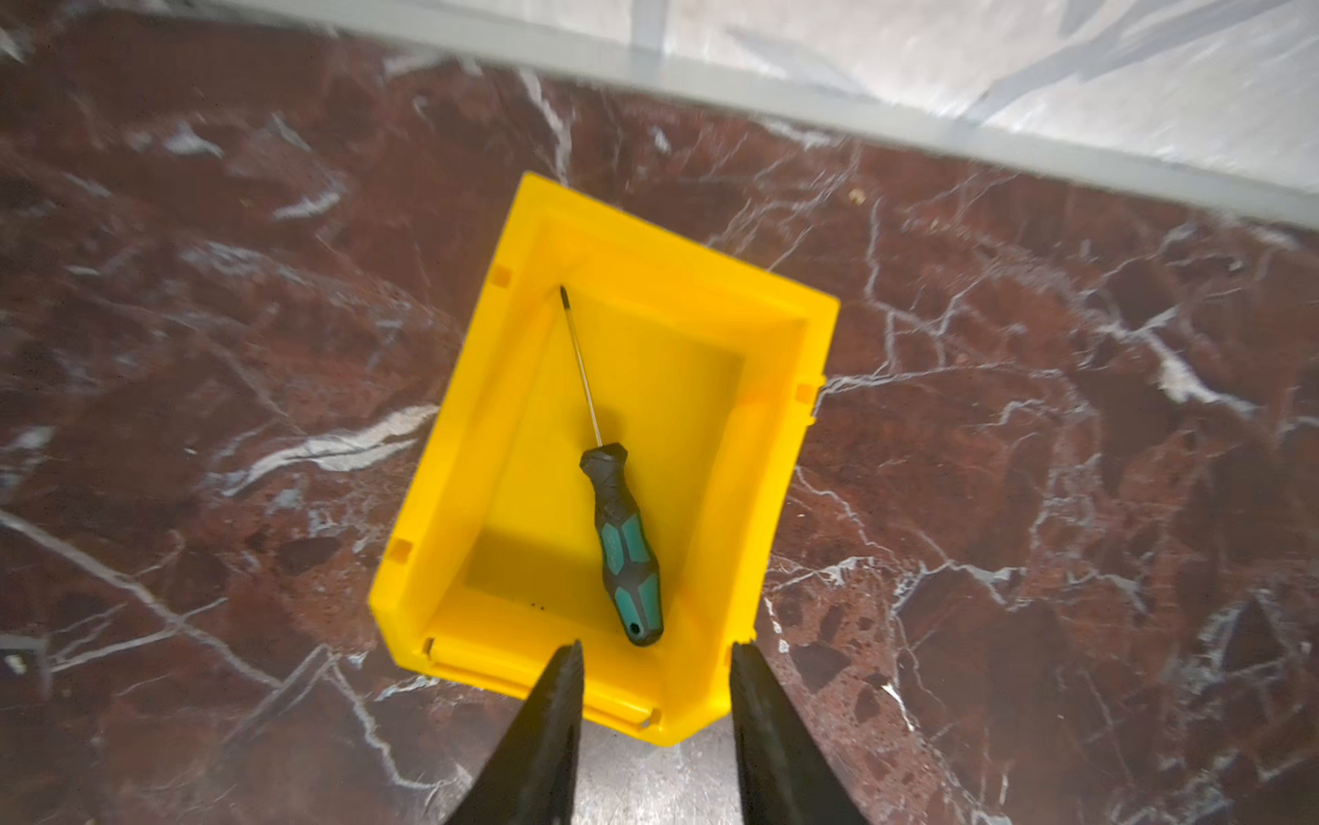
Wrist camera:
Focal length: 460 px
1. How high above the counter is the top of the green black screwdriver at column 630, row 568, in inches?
About 1.2 in
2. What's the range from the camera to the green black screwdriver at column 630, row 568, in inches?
About 7.9 in
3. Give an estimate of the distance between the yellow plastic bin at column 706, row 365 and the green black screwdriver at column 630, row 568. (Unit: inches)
About 3.9 in
